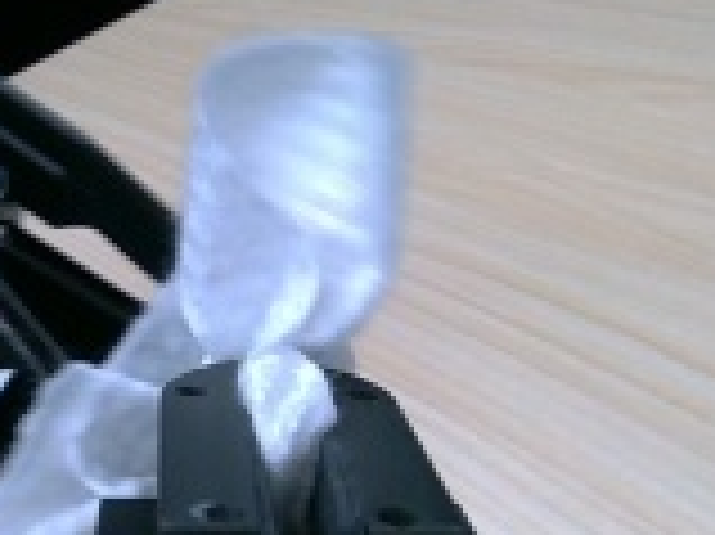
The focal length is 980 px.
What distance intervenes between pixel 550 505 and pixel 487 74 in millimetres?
240

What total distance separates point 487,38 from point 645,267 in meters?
0.190

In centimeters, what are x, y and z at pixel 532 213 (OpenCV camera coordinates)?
(5.6, -1.7, 34.3)

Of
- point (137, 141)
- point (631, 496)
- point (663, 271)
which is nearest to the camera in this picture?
point (631, 496)

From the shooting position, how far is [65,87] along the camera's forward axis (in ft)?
1.713

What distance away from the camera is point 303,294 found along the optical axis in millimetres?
107

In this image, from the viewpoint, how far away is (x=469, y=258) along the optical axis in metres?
0.328

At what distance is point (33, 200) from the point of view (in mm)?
161

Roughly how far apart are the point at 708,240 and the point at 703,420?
0.077m

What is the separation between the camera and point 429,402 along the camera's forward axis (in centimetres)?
27.5

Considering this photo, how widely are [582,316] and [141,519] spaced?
22.7 cm

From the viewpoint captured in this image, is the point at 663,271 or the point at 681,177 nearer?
the point at 663,271

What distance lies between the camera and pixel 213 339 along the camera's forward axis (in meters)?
0.107

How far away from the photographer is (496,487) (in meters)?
0.246

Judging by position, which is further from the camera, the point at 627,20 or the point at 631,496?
the point at 627,20

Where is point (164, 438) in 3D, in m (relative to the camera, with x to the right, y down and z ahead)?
(-0.017, 0.015, 0.084)

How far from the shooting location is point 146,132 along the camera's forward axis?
17.91 inches
